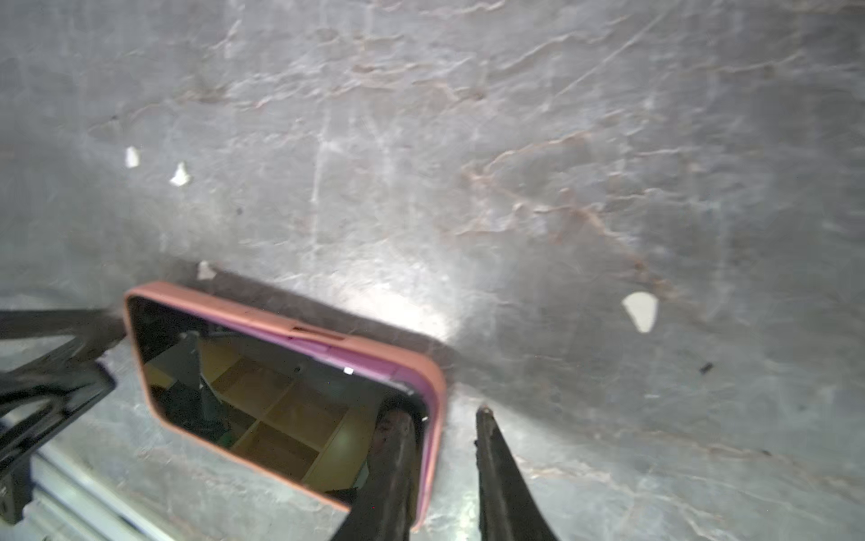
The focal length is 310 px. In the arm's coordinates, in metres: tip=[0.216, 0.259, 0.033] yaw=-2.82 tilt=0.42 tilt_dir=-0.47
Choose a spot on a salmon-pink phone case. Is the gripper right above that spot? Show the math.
Salmon-pink phone case: pixel (385, 363)
Spot straight below the gripper: (459, 388)
Gap right in the picture ≈ -0.024 m
Gap up in the picture ≈ 0.012 m
Picture right, in the arm's axes = (cos(yaw), sin(yaw)) = (cos(-2.82), sin(-2.82)) = (-0.949, -0.316)
Picture up, in the arm's axes = (-sin(yaw), cos(yaw)) = (0.316, -0.949)
Move = gap right × picture right + gap up × picture up = -0.024 × (-0.949, -0.316) + 0.012 × (0.316, -0.949) = (0.027, -0.004) m
Target = tip + move = (0.216, 0.259) + (0.027, -0.004) = (0.243, 0.255) m
Distance to move = √(0.027² + (-0.004)²) = 0.027 m
Lined up (within 0.02 m)? 0.027 ≥ 0.02, so no
